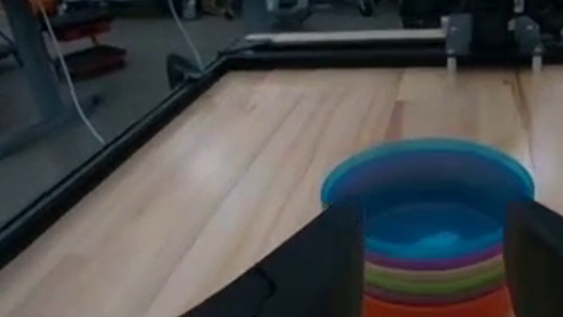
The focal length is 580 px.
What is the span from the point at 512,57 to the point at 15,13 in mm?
2945

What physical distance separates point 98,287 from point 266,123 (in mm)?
278

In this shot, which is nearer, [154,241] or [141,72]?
[154,241]

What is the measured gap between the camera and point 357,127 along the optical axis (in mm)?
608

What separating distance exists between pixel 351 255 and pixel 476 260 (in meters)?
0.212

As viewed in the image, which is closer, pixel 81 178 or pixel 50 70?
pixel 81 178

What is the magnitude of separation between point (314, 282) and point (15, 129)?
353.3 cm

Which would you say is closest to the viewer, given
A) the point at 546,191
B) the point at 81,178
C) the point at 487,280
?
the point at 487,280

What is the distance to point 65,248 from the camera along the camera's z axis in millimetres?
480

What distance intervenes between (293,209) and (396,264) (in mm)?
207

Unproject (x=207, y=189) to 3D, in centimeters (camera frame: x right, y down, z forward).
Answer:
(-6.2, 2.7, 53.3)

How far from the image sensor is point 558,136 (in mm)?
525

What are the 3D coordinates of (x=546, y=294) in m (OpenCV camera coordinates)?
(0.039, 0.020, 0.081)

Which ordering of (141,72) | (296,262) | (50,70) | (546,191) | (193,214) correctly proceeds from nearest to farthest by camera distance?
(296,262) → (546,191) → (193,214) → (50,70) → (141,72)

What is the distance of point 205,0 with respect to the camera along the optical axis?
186.45 inches

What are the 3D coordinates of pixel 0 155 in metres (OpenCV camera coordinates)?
(-1.302, -0.019, 3.026)

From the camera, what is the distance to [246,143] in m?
0.609

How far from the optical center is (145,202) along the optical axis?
52.9cm

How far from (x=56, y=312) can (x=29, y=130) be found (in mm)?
2961

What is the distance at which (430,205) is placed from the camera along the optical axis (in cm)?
36.6

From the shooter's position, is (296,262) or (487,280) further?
(487,280)

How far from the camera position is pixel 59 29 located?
3.707 metres

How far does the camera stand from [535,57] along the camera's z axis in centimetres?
69.4
